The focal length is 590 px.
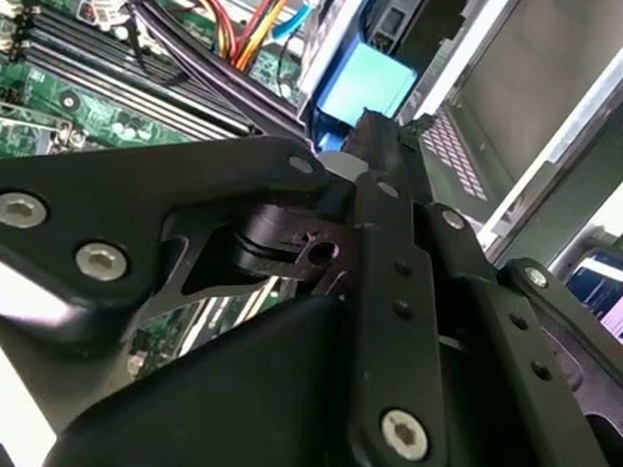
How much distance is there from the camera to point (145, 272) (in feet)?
0.24

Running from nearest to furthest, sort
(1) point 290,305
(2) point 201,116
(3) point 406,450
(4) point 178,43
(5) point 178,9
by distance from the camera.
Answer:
(3) point 406,450 < (1) point 290,305 < (4) point 178,43 < (5) point 178,9 < (2) point 201,116

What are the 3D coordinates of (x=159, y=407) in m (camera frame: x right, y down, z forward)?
(-0.016, 0.018, 0.064)

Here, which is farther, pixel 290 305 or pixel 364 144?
pixel 364 144

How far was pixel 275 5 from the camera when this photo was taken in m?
0.25

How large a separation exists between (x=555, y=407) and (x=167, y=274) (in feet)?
0.20

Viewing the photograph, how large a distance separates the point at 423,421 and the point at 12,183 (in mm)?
59

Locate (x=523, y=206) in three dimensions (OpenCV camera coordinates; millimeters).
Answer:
(73, -9, 197)

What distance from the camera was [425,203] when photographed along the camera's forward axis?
0.13 metres

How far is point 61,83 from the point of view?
0.33 metres

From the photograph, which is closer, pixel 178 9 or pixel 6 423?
pixel 6 423

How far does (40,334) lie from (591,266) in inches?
16.01

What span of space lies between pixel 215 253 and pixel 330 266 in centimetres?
2.2

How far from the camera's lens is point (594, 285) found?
416 mm

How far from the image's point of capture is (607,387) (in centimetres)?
10.2

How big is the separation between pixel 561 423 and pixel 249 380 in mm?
41

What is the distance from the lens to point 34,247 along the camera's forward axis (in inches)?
2.74

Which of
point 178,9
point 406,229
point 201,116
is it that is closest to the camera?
point 406,229

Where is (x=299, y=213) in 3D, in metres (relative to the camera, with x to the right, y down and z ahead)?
(-0.002, -0.004, 0.109)

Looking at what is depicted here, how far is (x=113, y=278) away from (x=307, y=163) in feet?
0.17

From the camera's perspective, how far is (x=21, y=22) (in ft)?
0.99

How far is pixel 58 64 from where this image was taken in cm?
32.1

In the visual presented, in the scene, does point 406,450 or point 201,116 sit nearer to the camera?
point 406,450
